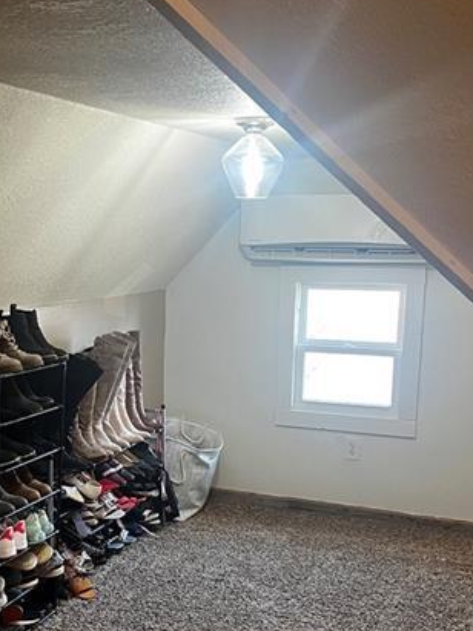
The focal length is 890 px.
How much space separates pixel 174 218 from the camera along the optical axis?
423 cm

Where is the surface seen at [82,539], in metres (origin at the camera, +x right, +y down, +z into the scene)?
(-0.66, 0.97, 3.73)

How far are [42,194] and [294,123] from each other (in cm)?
196

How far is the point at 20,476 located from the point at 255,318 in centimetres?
190

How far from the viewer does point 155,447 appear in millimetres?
4492

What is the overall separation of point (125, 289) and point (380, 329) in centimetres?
135

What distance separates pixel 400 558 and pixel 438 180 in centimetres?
319

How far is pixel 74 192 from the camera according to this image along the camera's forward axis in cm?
322

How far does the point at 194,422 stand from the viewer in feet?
16.4

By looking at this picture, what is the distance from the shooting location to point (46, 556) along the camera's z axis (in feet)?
10.8

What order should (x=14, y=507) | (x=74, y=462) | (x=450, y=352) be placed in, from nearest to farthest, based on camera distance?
(x=14, y=507)
(x=74, y=462)
(x=450, y=352)

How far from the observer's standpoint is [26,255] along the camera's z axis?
3.33 meters

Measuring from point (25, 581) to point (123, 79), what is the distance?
75.9 inches

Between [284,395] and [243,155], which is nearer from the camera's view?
[243,155]

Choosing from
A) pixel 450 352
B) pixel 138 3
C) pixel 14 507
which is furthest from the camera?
pixel 450 352

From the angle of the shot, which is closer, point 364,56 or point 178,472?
point 364,56

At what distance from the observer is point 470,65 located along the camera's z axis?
3.49 feet

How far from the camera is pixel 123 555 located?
4.00 meters

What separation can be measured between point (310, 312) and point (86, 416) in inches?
59.2

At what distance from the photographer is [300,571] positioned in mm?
3892

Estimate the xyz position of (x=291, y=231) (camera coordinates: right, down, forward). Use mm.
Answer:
(273, -424, 4688)

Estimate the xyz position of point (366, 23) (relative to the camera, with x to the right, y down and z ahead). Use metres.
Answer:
(0.14, -0.33, 1.07)
